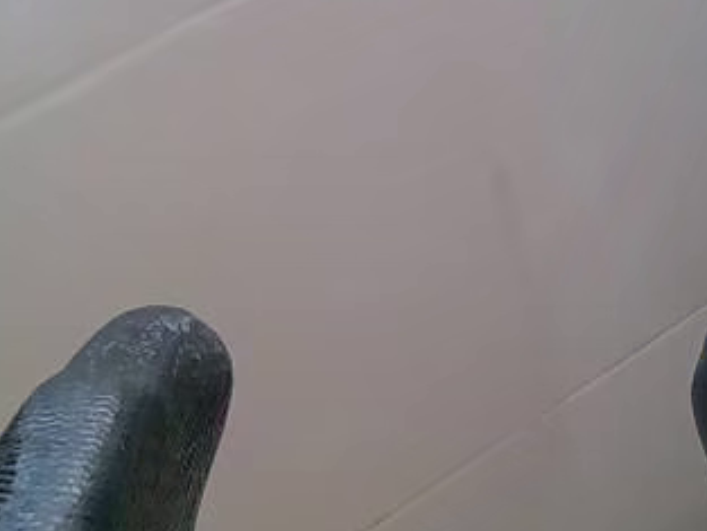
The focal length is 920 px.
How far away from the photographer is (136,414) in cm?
7.7

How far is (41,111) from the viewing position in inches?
9.82

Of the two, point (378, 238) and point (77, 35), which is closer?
point (77, 35)

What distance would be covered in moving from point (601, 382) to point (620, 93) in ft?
0.557

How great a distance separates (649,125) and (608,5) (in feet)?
0.213

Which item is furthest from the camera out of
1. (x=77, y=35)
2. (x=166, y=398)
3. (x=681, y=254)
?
(x=681, y=254)

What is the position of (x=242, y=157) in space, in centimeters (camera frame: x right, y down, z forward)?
(-3.4, -3.3, 28.6)

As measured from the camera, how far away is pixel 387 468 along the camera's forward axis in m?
0.415

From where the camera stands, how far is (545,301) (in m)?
0.398

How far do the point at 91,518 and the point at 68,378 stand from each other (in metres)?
0.020

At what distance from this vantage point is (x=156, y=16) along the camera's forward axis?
0.814 feet

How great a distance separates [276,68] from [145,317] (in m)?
0.188

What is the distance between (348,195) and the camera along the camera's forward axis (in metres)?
0.315

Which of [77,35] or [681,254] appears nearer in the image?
[77,35]

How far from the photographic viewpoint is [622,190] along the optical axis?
37.8 centimetres

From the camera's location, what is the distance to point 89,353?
87 mm

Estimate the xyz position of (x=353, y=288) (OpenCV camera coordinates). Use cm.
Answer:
(0.0, 0.8, 34.1)

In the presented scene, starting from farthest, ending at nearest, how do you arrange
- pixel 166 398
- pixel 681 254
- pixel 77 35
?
pixel 681 254 → pixel 77 35 → pixel 166 398

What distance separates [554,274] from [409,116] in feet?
0.395

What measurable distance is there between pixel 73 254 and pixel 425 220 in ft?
0.410

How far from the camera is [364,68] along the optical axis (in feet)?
0.944

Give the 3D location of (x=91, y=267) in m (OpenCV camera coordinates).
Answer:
(-0.079, 0.001, 0.285)

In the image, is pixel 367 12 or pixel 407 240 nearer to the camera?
pixel 367 12
